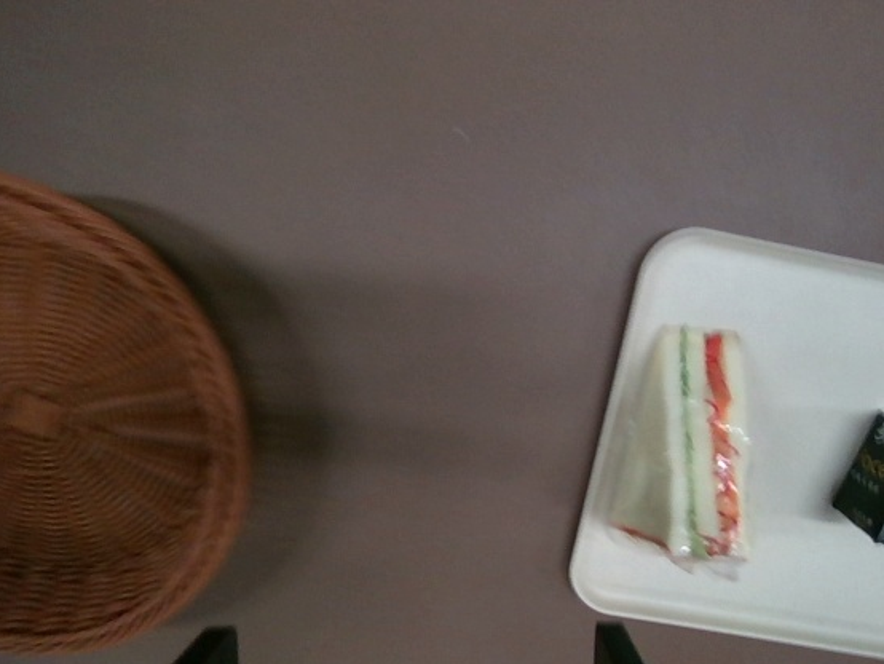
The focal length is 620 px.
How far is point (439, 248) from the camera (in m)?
0.383
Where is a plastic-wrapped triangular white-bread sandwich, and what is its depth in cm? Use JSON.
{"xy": [680, 495], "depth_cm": 33.3}
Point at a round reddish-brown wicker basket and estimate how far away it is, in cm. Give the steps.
Pixel: (120, 439)
Edge pixels: (119, 227), (119, 640)
Span in the image = 640 - 227 = 413 px
Actual span ~ 24.9 cm
Distance from the camera = focal length * actual span / span in the image = 620 * 24.9 / 413 = 37.4 cm
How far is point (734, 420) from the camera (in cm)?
35.9
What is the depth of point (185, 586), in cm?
37.1
